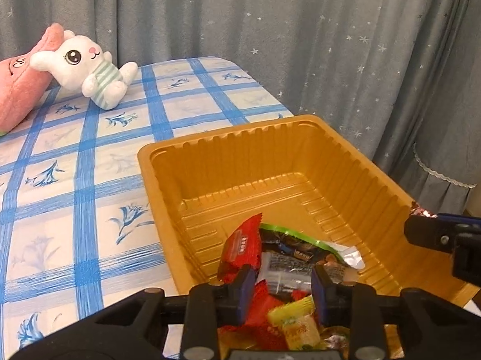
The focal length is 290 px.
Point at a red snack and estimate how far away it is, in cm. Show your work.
Location: (243, 246)
Endpoints: (224, 246), (261, 250)
Apparent size = sqrt((261 - 224)^2 + (250 - 246)^2) = 37 px
Real size: about 2.8 cm
Depth = focal length * real size / apparent size = 290 * 2.8 / 37 = 21.9 cm
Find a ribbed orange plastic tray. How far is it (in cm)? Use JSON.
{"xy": [293, 170], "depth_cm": 35.3}
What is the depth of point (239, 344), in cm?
19.0
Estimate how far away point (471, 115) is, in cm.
90.0
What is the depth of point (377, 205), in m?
0.27
